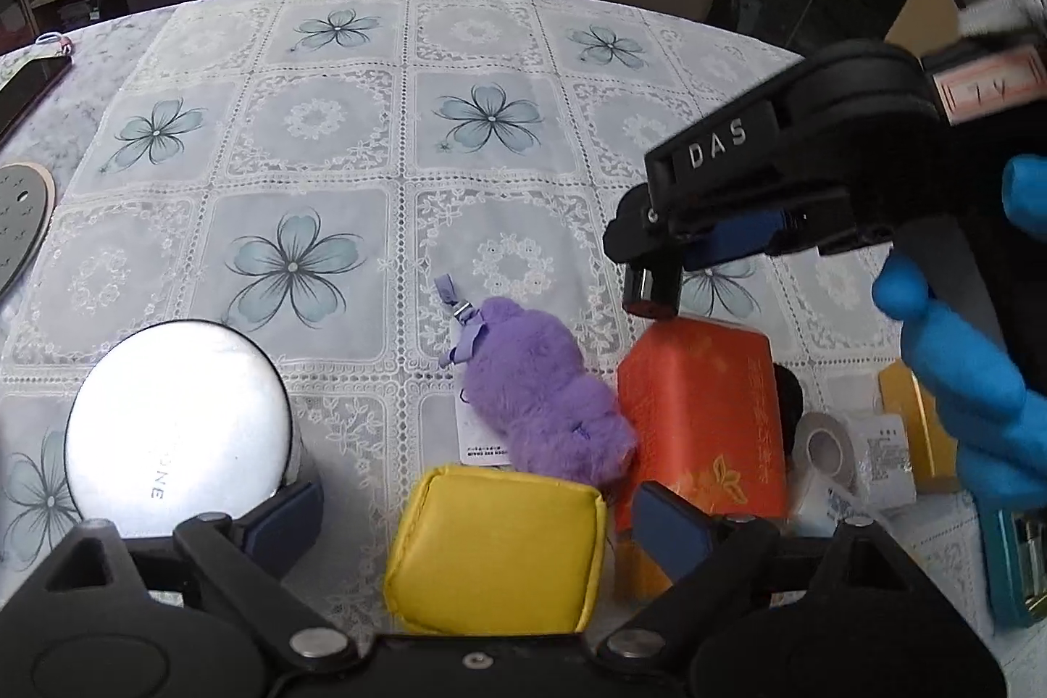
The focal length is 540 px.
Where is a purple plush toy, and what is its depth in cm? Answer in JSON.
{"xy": [530, 385], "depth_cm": 22.1}
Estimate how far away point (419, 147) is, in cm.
34.3
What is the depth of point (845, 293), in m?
0.340
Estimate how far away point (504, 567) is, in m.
0.162
